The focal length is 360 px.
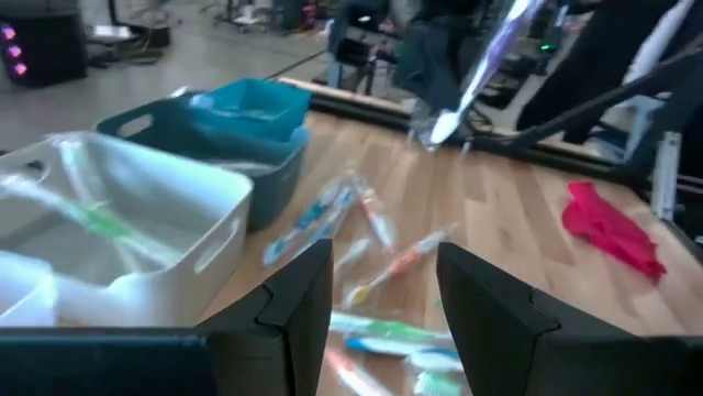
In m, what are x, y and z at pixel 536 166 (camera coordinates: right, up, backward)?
(0.345, 0.065, -0.668)

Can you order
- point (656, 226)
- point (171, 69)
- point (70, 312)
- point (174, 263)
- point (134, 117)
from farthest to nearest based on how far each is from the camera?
point (171, 69) → point (656, 226) → point (134, 117) → point (70, 312) → point (174, 263)

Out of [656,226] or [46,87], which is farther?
[46,87]

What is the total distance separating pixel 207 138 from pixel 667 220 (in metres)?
0.708

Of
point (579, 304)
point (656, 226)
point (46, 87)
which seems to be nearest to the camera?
point (579, 304)

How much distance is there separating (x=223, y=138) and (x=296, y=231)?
0.176 m

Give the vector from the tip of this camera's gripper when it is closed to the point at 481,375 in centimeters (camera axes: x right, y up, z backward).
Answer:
(1.8, -1.9, 3.2)

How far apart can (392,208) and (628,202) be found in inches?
17.09

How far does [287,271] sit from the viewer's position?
84 millimetres

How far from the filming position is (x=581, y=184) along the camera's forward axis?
1.886 feet

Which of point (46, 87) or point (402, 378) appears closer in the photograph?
point (402, 378)

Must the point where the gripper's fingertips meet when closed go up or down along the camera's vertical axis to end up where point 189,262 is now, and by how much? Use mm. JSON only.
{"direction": "down", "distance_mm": 22}

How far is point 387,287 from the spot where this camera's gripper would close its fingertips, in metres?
0.243

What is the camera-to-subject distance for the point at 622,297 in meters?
0.385

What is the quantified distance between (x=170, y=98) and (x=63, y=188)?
169 mm

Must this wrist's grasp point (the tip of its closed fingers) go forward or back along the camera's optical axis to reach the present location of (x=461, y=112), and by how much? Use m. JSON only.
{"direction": "forward", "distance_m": 0.153}

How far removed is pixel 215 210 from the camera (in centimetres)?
33.8

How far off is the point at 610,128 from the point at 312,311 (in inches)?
97.40

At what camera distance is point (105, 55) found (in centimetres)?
339.9

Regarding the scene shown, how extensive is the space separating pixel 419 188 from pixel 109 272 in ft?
1.255

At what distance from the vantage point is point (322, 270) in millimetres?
86

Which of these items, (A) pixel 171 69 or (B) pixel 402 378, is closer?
(B) pixel 402 378

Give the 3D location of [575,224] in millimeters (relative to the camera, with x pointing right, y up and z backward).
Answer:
(310, -33, -495)

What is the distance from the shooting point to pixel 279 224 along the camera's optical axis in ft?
1.305

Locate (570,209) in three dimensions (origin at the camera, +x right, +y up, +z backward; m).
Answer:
(0.327, -0.013, -0.534)

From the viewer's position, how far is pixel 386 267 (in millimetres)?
364

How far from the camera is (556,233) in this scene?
1.565 feet
